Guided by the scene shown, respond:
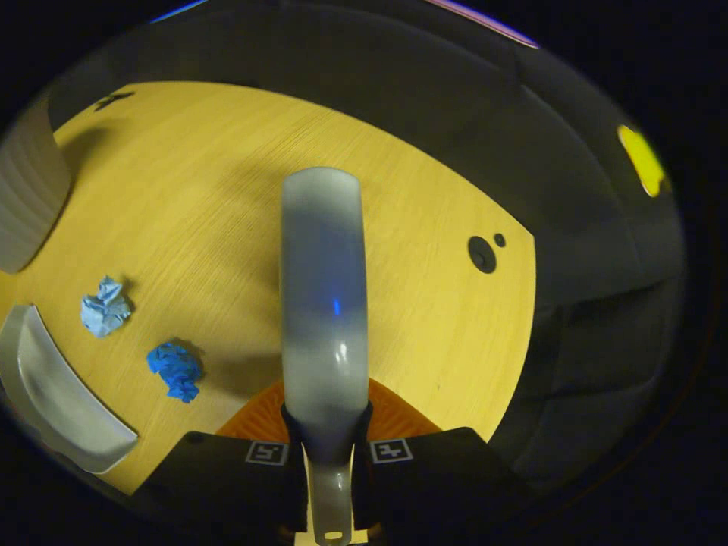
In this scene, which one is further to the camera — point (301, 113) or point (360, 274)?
point (301, 113)

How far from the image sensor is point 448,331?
24.8cm

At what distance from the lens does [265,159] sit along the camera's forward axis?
0.740ft

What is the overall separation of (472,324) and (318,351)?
0.767ft

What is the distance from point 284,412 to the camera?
3.55 inches

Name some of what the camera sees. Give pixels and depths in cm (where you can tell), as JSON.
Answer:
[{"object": "bin", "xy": [17, 197]}, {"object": "dark wad", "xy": [175, 370], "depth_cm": 11.6}, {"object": "pale wad", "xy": [105, 306]}, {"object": "dustpan", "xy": [54, 403]}, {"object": "small grey broom", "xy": [321, 296], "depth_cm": 9.4}]

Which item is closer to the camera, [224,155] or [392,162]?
[224,155]

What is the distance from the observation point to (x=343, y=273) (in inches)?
3.84

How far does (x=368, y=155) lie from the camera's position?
28.4 cm

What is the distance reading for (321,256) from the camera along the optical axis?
0.315 feet

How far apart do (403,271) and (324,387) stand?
0.573 feet

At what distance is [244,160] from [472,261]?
0.305 m

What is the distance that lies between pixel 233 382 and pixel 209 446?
4.45 inches

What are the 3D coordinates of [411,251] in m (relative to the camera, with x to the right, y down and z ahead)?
(0.051, -0.026, 0.258)

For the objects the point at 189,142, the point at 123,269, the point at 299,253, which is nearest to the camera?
the point at 299,253

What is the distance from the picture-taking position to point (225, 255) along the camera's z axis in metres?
0.179

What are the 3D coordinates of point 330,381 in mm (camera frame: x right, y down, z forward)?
(-12, 51, 90)

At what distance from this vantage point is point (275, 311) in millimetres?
181
